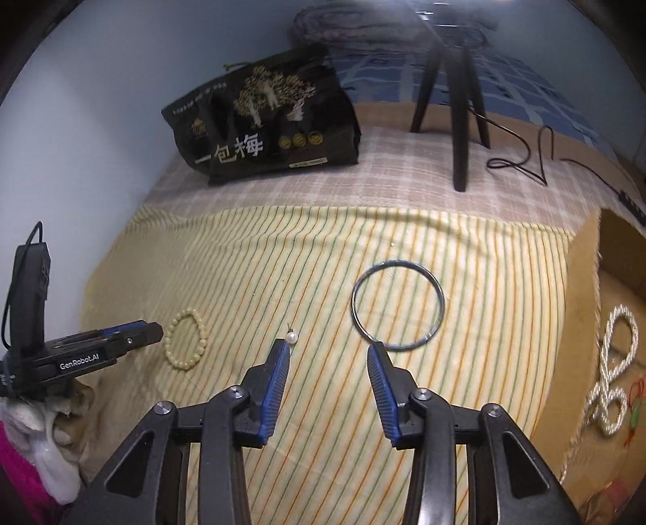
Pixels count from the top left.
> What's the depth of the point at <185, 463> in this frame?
54 millimetres
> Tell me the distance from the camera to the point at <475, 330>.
152 millimetres
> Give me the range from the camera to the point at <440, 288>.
174 millimetres
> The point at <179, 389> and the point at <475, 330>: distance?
255 millimetres
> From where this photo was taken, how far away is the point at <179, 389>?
188 millimetres
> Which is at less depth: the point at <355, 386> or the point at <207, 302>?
the point at <355, 386>
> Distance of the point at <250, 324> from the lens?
202 millimetres
